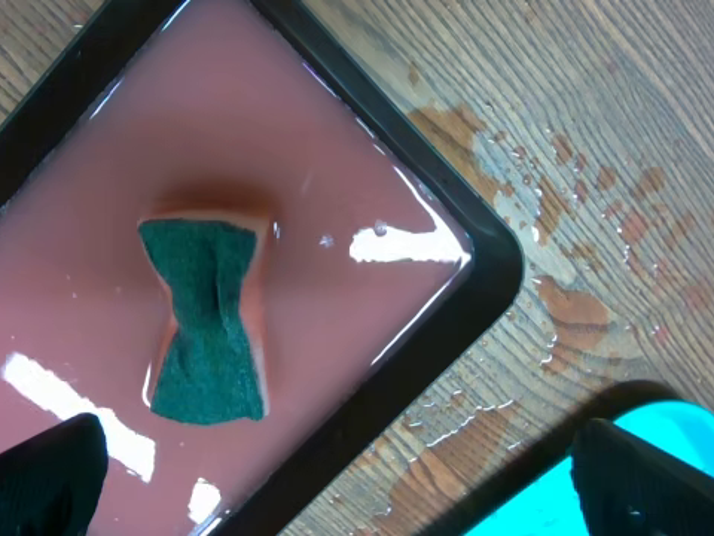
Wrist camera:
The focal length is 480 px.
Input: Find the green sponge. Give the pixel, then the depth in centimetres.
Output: [208, 322], 19.6cm
